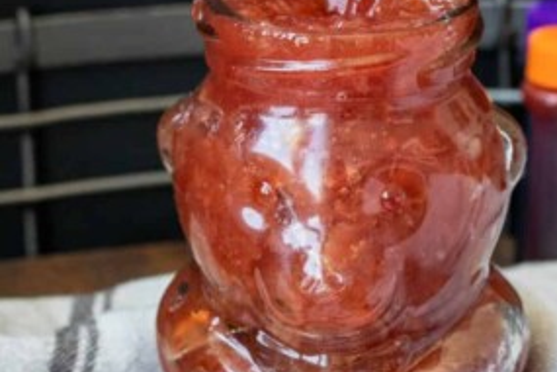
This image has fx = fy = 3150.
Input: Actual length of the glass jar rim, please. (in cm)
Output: I'd put the glass jar rim at 5.4 centimeters.
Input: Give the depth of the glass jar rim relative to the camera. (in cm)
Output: 57.4 centimeters or so.
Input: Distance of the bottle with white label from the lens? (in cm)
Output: Its depth is about 57.8 centimeters.
